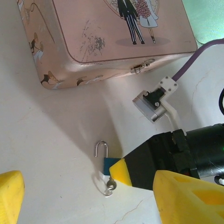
the shackle @ (100, 148) left/right of gripper	right
lens-to-shackle @ (100, 148) distance	0.27 m
offset from gripper axis to the pink tin @ (95, 43)	0.01 m right / 0.05 m up
